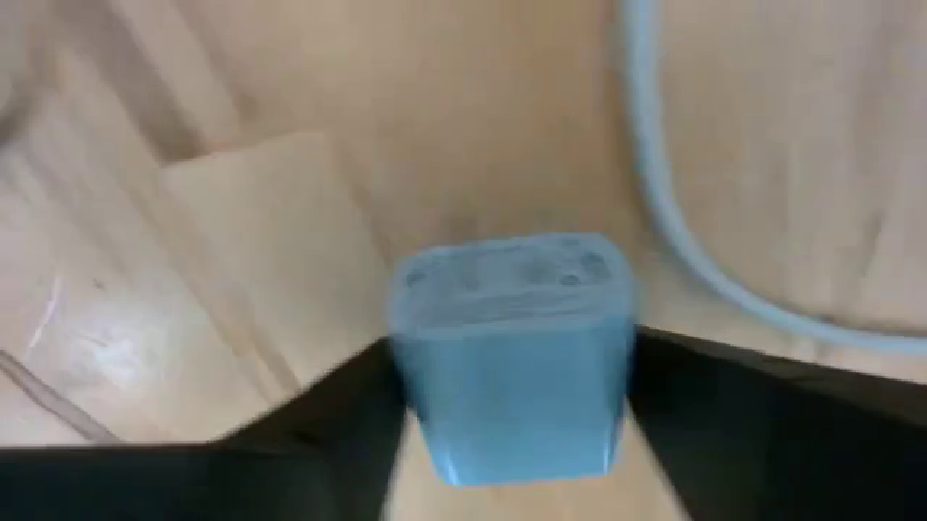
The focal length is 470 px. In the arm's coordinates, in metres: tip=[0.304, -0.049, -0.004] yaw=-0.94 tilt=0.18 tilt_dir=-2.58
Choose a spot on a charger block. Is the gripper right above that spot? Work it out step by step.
Charger block: pixel (513, 348)
Going straight down, the gripper lands at: (509, 342)
Offset right in the picture: about -0.002 m
Offset up in the picture: about 0.018 m
Picture right, in the arm's axes = (cos(yaw), sin(yaw)) = (cos(-0.94), sin(-0.94)) = (0.590, -0.808)
Picture up, in the arm's axes = (-sin(yaw), cos(yaw)) = (0.808, 0.590)
Move = offset right * picture right + offset up * picture up = -0.002 * (0.590, -0.808) + 0.018 * (0.808, 0.590) = (0.013, 0.012) m
New position = tip + move = (0.304, -0.049) + (0.013, 0.012) = (0.317, -0.037) m
Length of the move = sqrt(0.013^2 + 0.012^2) = 0.018 m
Lined up (within 0.02 m)? 0.018 < 0.02, so yes
